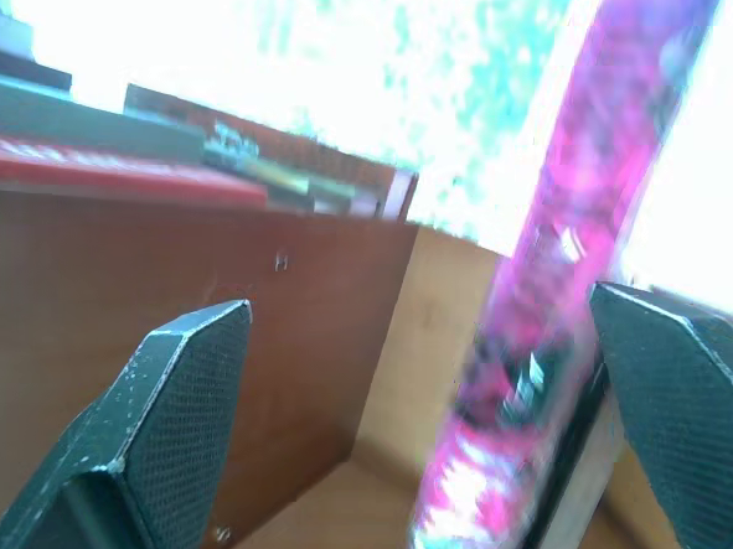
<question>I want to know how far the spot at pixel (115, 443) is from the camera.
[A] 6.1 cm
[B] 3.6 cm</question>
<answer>[A] 6.1 cm</answer>
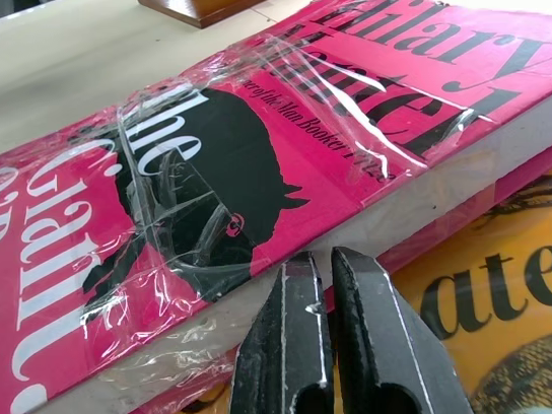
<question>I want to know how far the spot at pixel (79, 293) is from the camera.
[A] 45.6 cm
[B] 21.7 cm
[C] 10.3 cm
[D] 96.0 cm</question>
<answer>[C] 10.3 cm</answer>
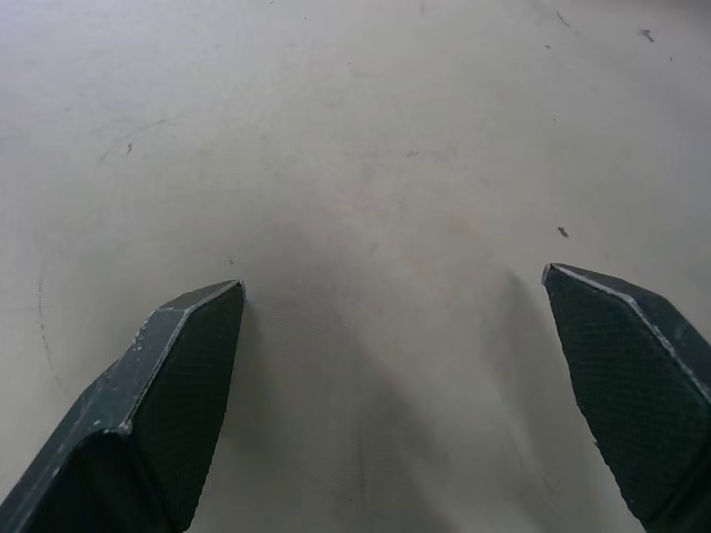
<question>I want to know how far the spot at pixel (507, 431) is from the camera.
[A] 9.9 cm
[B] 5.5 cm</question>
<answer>[A] 9.9 cm</answer>
